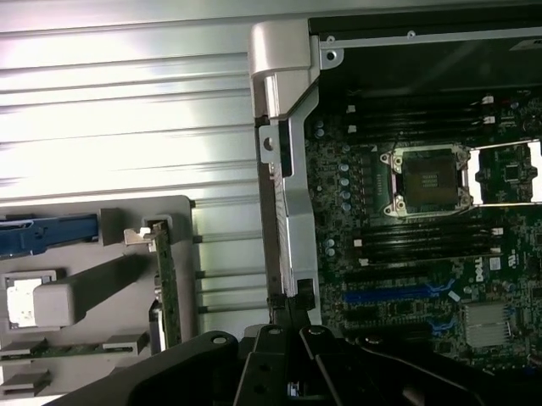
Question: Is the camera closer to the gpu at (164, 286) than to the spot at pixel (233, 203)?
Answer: Yes.

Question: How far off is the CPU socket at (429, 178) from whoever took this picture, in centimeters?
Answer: About 35.4 cm.

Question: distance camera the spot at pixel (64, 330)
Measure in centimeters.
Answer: About 36.1 cm.

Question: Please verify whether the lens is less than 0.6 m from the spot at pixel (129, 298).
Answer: Yes.

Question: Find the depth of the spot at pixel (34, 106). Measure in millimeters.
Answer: About 367 mm.

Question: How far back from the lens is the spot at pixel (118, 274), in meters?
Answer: About 0.314 m.

